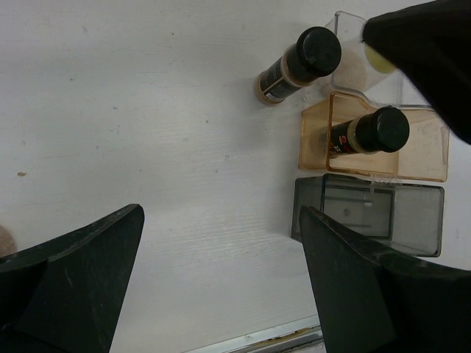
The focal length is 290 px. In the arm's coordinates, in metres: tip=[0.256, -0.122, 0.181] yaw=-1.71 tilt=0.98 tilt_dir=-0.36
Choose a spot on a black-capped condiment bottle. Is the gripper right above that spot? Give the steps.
Black-capped condiment bottle: pixel (311, 59)
Where the gripper would land: (178, 204)
Offset right in the image ≈ 0.091 m
Offset up in the image ≈ 0.119 m
Image right, in the arm's axes = (cos(yaw), sin(yaw)) = (cos(-1.71), sin(-1.71)) = (-0.139, -0.990)
Image up, in the arm's axes = (-sin(yaw), cos(yaw)) = (0.990, -0.139)
Move = offset right * image right + offset up * image up = 0.091 * (-0.139, -0.990) + 0.119 * (0.990, -0.139) = (0.105, -0.107) m
Goal = tip + move = (0.256, -0.122) + (0.105, -0.107) = (0.361, -0.229) m
Length of the move = sqrt(0.105^2 + (-0.107)^2) = 0.150 m
Lined up (within 0.02 m)? 0.150 >= 0.02, so no
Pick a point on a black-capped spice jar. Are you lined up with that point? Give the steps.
Black-capped spice jar: pixel (381, 130)
Where the gripper would land: (178, 204)
Offset right in the image ≈ 0.159 m
Offset up in the image ≈ 0.065 m
Image right, in the arm's axes = (cos(yaw), sin(yaw)) = (cos(-1.71), sin(-1.71)) = (-0.139, -0.990)
Image up, in the arm's axes = (-sin(yaw), cos(yaw)) = (0.990, -0.139)
Move = offset right * image right + offset up * image up = 0.159 * (-0.139, -0.990) + 0.065 * (0.990, -0.139) = (0.042, -0.166) m
Goal = tip + move = (0.256, -0.122) + (0.042, -0.166) = (0.298, -0.288) m
Length of the move = sqrt(0.042^2 + (-0.166)^2) = 0.171 m
Lined up (within 0.02 m)? 0.171 >= 0.02, so no
